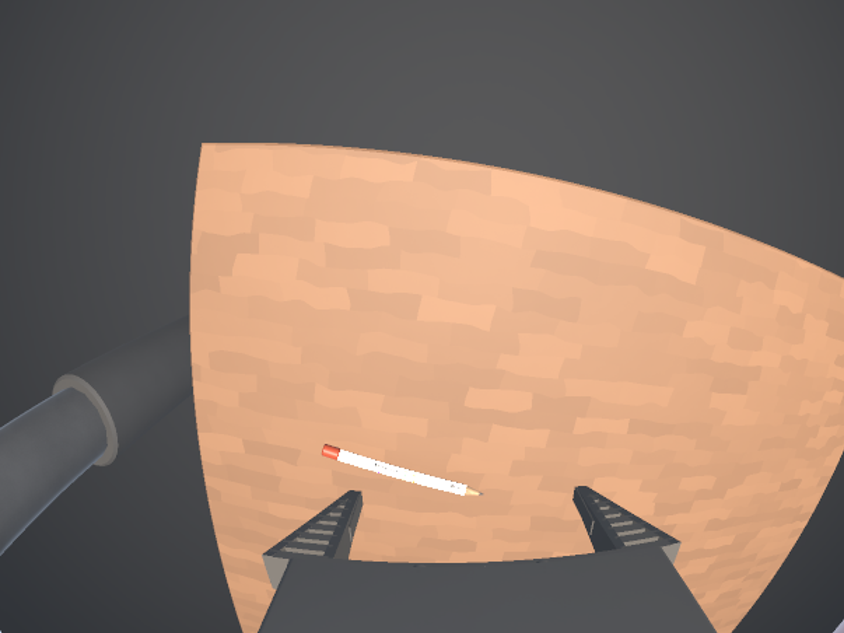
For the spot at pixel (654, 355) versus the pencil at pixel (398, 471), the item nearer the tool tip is the pencil at pixel (398, 471).
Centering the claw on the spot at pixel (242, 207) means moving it 142 mm to the left and 128 mm up.
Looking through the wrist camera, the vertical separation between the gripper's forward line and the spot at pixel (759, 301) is 66 mm up.
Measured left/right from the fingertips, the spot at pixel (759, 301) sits 253 mm to the right.
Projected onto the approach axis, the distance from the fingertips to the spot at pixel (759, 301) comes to 133 mm.
